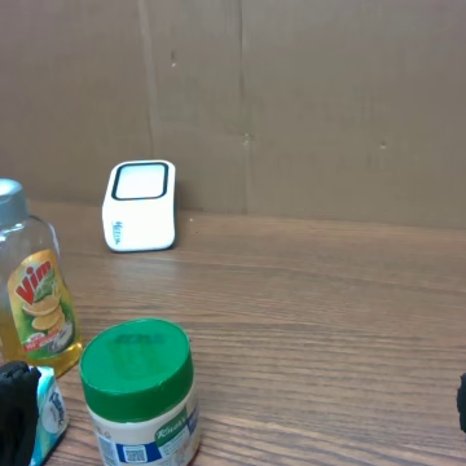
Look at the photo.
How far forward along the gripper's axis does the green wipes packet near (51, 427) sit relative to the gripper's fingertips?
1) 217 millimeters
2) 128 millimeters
2)
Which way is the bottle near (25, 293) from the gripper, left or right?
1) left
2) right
1)
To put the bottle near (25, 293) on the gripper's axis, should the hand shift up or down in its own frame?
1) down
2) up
1)
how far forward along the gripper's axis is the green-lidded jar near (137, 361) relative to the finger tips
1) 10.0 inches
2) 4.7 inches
2)
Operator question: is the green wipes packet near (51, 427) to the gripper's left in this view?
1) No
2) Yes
2)
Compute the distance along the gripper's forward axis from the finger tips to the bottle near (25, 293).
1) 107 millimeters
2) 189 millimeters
2)
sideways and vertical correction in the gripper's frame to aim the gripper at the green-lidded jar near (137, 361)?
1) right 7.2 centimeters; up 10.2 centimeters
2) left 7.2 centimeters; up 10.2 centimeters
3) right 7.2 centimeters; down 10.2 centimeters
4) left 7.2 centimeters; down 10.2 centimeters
4)
